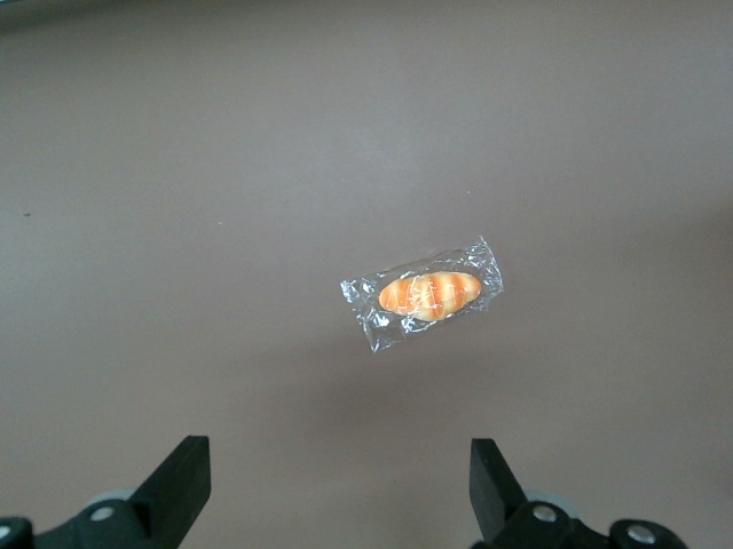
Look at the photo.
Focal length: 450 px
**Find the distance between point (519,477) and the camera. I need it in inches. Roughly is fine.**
25

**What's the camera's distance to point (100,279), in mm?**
600

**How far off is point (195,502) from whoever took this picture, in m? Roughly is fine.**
0.14

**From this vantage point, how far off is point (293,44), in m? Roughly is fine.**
0.56

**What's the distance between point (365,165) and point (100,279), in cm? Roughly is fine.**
39

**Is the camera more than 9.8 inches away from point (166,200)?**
yes

